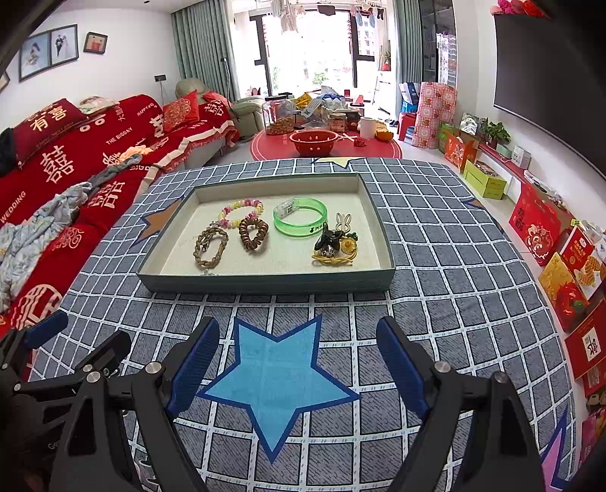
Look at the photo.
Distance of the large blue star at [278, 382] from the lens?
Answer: Roughly 17.5cm.
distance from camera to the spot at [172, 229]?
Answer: Roughly 31.2cm.
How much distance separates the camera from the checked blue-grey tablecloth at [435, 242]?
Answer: Roughly 27.4cm.
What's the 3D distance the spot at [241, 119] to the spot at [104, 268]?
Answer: Roughly 235.7cm.
